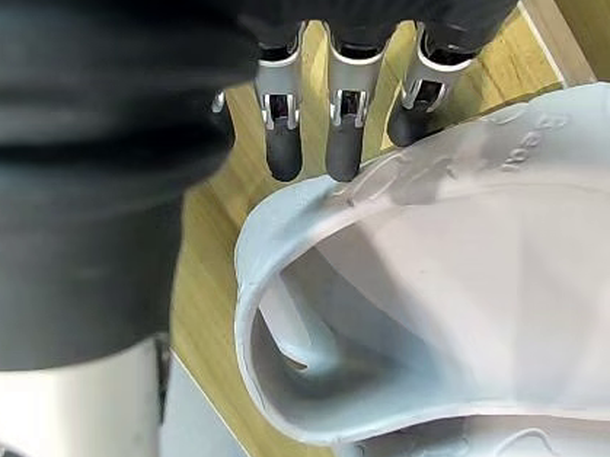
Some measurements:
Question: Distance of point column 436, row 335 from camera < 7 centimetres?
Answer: No.

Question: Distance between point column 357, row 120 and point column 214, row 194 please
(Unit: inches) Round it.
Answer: 6 inches.

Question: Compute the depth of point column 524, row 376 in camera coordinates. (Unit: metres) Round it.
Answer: 0.14 metres.

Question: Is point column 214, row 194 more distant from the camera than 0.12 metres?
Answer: Yes.

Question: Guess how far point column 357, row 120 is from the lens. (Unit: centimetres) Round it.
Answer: 13 centimetres.

